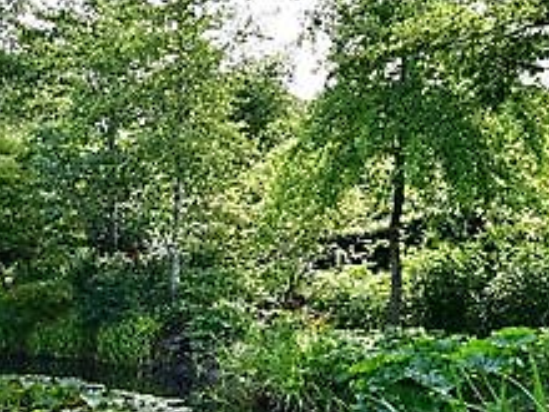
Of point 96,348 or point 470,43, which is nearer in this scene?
point 470,43

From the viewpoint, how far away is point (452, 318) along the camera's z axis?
34.8 feet

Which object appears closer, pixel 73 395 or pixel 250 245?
pixel 73 395

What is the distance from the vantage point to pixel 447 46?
6087 millimetres

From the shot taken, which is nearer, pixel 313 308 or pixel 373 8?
pixel 373 8

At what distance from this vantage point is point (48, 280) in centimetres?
1289

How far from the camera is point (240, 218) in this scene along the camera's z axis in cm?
1231

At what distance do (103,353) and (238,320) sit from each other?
6.54 ft

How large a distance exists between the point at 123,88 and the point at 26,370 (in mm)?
3656

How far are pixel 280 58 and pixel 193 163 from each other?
126 inches

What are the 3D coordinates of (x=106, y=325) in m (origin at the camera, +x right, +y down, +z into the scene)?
(-2.16, 1.53, 12.13)

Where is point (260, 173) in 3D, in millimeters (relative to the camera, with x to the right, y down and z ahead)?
(-185, -375, 11531)

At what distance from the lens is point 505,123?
9144mm

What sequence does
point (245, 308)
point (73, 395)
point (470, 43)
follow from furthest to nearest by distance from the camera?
point (245, 308) → point (73, 395) → point (470, 43)

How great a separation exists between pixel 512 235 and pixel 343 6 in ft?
9.96

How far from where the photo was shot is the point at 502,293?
1026 cm

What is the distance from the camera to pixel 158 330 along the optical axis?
38.8ft

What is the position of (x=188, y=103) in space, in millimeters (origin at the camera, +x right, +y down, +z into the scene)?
(-1073, -1249, 11903)

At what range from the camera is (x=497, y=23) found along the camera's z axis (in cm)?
595

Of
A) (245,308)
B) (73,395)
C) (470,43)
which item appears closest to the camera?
(470,43)

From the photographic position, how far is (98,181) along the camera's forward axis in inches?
479

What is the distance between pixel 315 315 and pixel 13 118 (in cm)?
778

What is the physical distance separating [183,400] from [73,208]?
3.85m
